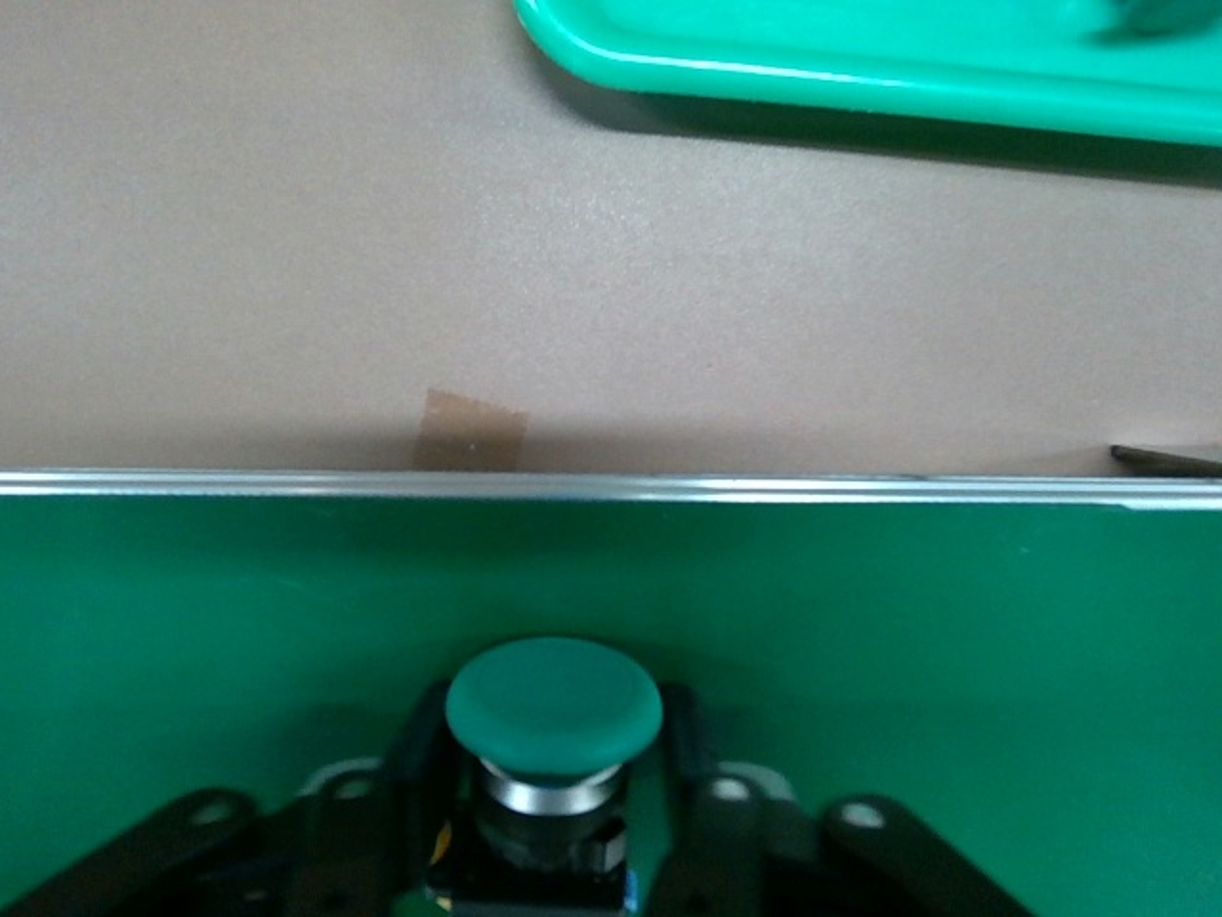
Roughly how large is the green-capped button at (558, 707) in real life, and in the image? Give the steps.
True span ~ 3.8 cm
Edge pixels: (447, 707), (661, 707)
Apparent span = 661 - 447 = 214 px
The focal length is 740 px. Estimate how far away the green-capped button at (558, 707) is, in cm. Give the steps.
Depth = focal length * true span / apparent span = 740 * 3.8 / 214 = 13.1 cm
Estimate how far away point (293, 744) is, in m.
0.154
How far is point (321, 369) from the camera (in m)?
0.209
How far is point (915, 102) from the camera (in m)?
0.179
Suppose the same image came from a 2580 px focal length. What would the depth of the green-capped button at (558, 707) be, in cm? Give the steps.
Depth = focal length * true span / apparent span = 2580 * 3.8 / 214 = 45.8 cm
